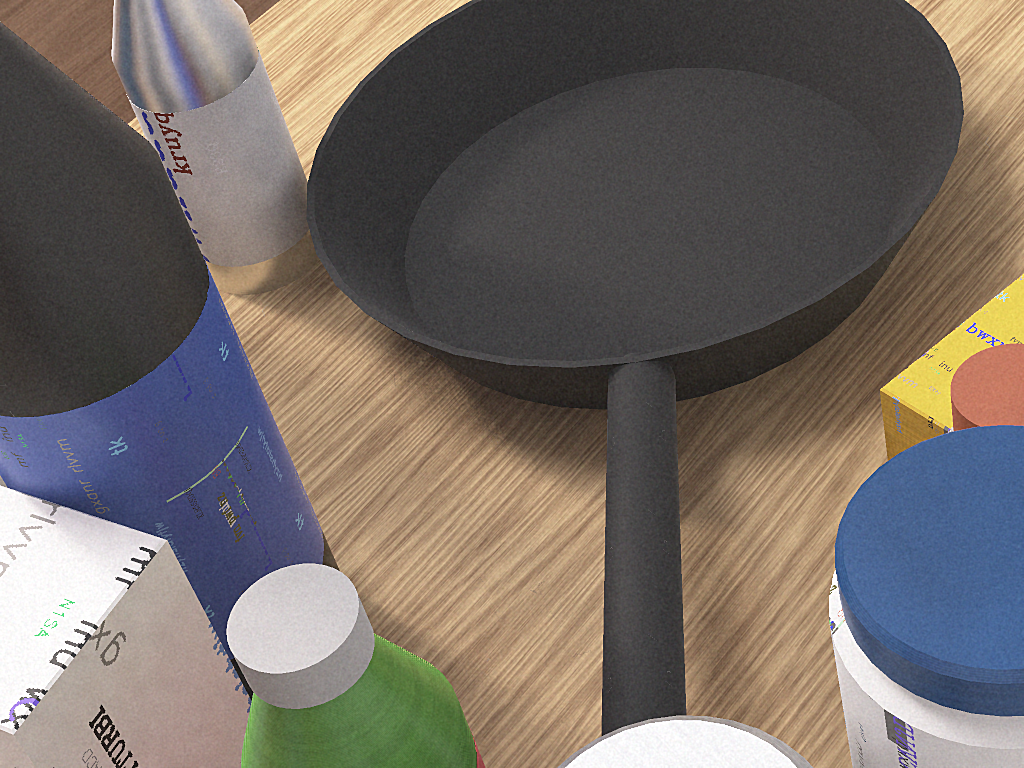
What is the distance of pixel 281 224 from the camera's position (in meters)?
0.73

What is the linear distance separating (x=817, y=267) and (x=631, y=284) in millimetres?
67

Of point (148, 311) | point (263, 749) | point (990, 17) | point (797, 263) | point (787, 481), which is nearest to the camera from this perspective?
point (263, 749)

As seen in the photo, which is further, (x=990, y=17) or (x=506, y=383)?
(x=990, y=17)

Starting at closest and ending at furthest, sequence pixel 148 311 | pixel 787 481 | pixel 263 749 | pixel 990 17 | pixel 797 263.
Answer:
pixel 263 749, pixel 148 311, pixel 787 481, pixel 797 263, pixel 990 17

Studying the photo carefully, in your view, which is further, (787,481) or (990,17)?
(990,17)

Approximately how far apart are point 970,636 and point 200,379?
22.1 cm

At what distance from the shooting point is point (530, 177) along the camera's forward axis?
752 millimetres

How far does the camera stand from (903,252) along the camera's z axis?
0.68 m

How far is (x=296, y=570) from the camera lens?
42.5 centimetres

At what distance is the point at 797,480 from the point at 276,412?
0.639 ft

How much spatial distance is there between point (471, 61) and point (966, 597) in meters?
0.44

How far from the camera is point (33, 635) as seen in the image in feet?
1.57

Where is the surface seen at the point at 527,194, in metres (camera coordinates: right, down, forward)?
(0.006, -0.074, 0.745)

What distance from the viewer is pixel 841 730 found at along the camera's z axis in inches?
21.57

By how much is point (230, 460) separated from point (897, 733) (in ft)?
0.69

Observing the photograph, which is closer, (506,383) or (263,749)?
(263,749)

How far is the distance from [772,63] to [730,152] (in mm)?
51

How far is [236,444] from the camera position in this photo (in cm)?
52.6

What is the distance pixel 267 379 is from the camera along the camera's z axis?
70.8 centimetres

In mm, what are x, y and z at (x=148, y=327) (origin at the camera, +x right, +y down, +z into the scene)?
(-92, -14, 485)

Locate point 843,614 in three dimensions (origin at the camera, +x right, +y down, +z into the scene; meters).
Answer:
(0.072, 0.050, 0.412)

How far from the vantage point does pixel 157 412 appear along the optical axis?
499 millimetres
